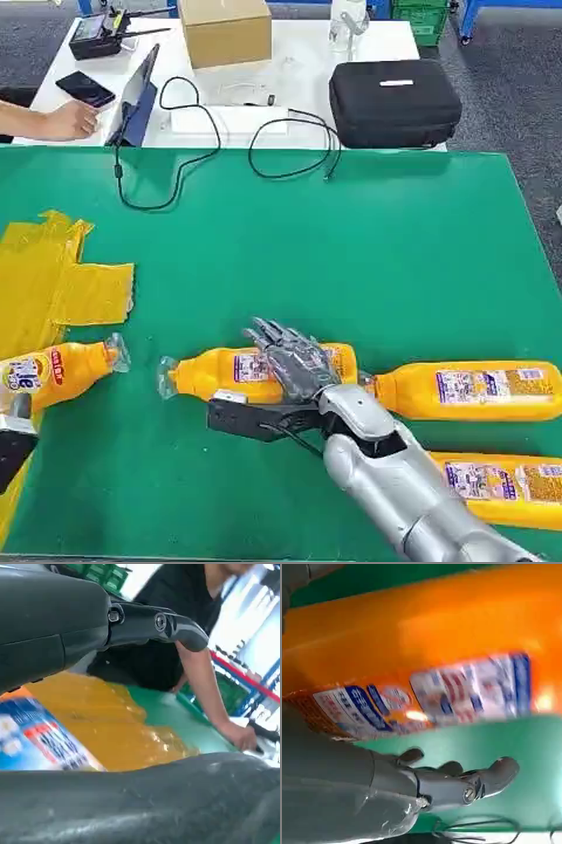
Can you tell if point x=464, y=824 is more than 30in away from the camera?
nope
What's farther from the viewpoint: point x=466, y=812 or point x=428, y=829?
point x=428, y=829
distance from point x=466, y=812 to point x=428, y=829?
~6.7in
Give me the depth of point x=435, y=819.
~21.4in
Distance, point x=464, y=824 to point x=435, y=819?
~2.6in
